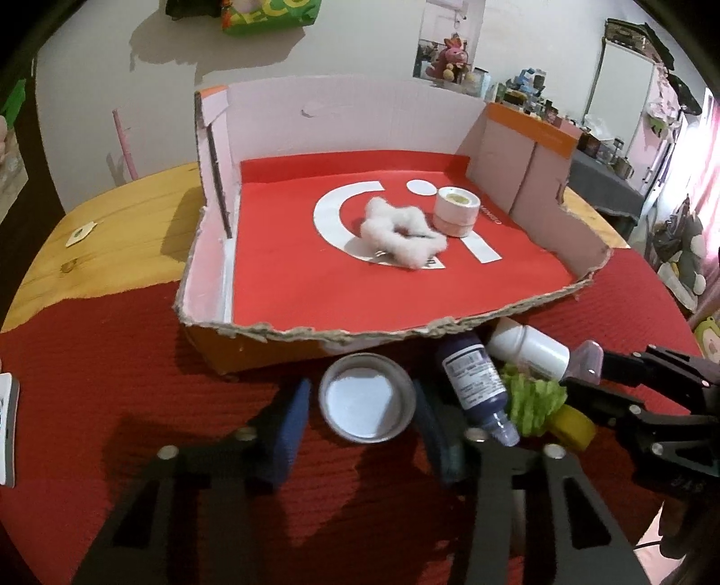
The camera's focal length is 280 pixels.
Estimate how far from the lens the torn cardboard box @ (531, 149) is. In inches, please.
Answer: Approx. 7.6 inches.
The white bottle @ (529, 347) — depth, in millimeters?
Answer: Approx. 124 millimeters.
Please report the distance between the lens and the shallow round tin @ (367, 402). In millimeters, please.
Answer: Approx. 119 millimeters.
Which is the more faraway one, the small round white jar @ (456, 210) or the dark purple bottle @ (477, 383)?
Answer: The small round white jar.
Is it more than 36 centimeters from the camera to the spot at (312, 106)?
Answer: No.
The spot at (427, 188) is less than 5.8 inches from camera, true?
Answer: No.
